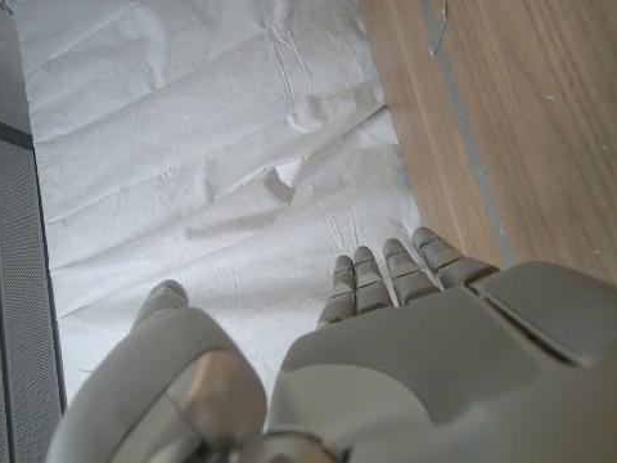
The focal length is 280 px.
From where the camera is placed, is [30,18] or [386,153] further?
[30,18]

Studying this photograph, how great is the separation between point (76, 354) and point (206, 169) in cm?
50.4

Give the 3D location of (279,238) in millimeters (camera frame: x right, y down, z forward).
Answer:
(-61, 14, 588)

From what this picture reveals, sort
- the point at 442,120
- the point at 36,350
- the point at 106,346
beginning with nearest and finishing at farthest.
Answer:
the point at 442,120, the point at 106,346, the point at 36,350

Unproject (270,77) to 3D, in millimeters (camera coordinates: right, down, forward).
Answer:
(-83, -300, 620)

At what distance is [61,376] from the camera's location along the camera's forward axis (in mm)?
1179

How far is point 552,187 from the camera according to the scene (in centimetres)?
18.4

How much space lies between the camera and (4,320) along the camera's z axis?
3.424ft

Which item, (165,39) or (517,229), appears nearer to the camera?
(517,229)

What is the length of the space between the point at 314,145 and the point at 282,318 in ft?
1.060

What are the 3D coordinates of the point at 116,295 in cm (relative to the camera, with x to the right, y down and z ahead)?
(-44.2, 13.5, 62.8)

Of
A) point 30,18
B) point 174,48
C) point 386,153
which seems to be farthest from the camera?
point 30,18

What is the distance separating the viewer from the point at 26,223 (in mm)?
1204

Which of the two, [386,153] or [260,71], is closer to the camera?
[386,153]

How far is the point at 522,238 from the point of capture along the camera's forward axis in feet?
0.752

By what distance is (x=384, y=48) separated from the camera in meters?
0.495

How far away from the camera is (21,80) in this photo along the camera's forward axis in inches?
41.85

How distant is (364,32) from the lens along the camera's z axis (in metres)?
0.606

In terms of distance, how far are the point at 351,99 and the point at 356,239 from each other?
10.24 inches

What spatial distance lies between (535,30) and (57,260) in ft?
3.015

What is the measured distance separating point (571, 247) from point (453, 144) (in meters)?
0.167

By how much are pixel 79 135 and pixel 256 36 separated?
502mm

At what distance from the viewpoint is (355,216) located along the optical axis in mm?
574
